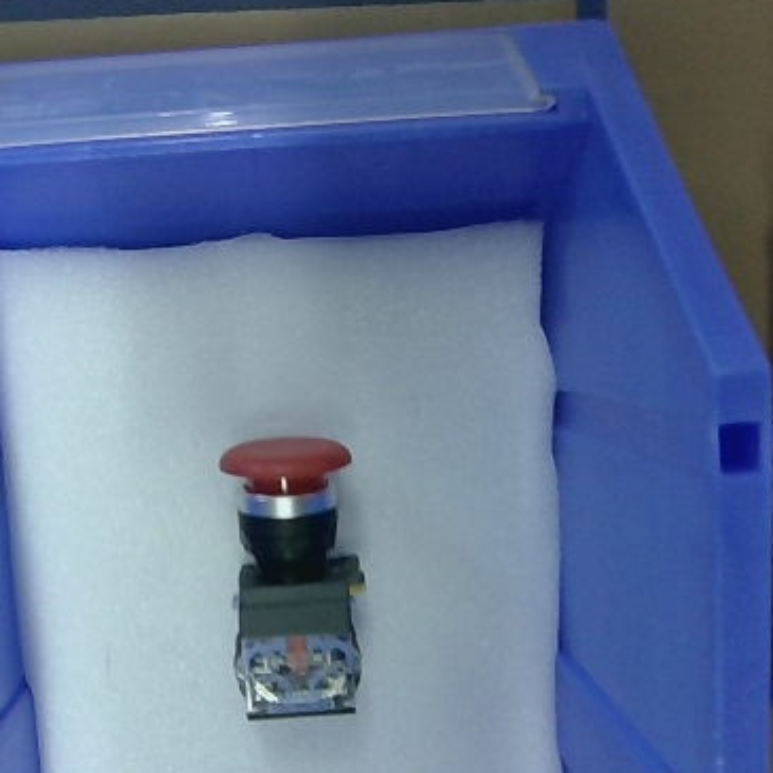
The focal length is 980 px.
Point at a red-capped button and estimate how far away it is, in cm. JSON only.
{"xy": [274, 464], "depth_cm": 27.3}
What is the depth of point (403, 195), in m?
0.283
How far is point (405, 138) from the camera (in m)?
0.258
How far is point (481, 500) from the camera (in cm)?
30.8
